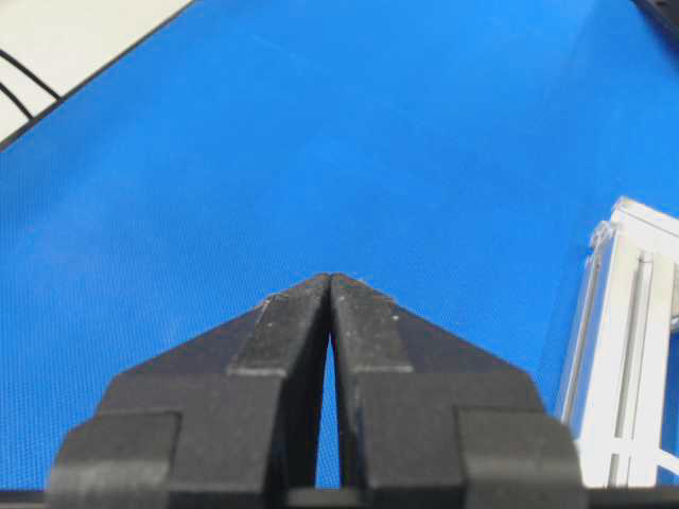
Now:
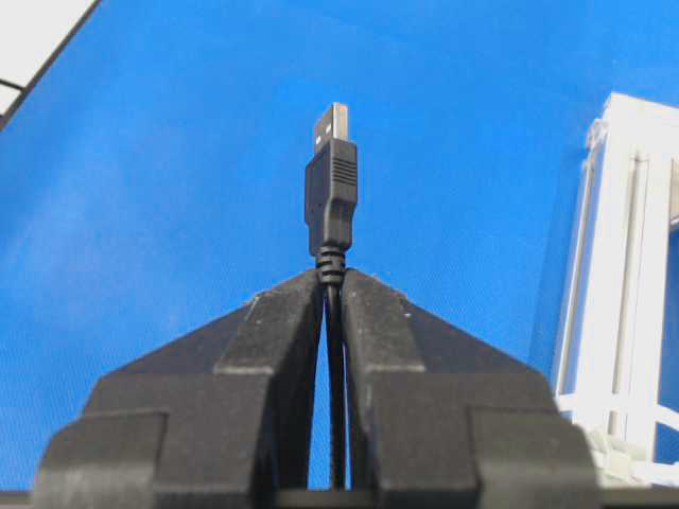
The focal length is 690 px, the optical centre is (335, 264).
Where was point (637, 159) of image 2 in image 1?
[641, 260]
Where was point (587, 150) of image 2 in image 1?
[591, 248]
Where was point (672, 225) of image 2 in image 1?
[672, 324]
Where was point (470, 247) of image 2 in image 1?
[474, 319]
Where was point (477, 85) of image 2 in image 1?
[493, 175]
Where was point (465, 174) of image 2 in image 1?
[475, 251]
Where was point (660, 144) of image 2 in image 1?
[664, 250]
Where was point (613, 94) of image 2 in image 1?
[623, 199]
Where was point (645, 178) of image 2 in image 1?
[649, 278]
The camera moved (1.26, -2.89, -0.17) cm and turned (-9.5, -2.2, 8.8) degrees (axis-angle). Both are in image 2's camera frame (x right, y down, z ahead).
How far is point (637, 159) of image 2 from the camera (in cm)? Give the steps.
In image 1: (641, 260)
Lens distortion: small
Corrected for the turn = (641, 260) rotated by (9.5, 2.2, -8.8) degrees = (667, 93)
Disparity in y = 93 - 159 = -66 px
Pixels from centre = 93 - 264 = -171 px
Depth = (focal length × move down - pixels from centre × move ahead) / disparity = (690 × (-2.89) - (-171) × (-0.17)) / (-66) = (-1994.1 - 29.07) / (-66) = -2023.17 / (-66) = 30.7 cm
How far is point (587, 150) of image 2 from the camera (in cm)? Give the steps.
In image 1: (591, 248)
Lens distortion: small
Corrected for the turn = (591, 248) rotated by (9.5, 2.2, -8.8) degrees = (613, 88)
Disparity in y = 88 - 150 = -62 px
Pixels from centre = 88 - 264 = -176 px
Depth = (focal length × move down - pixels from centre × move ahead) / disparity = (690 × (-2.89) - (-176) × (-0.17)) / (-62) = (-1994.1 - 29.92) / (-62) = -2024.02 / (-62) = 32.6 cm
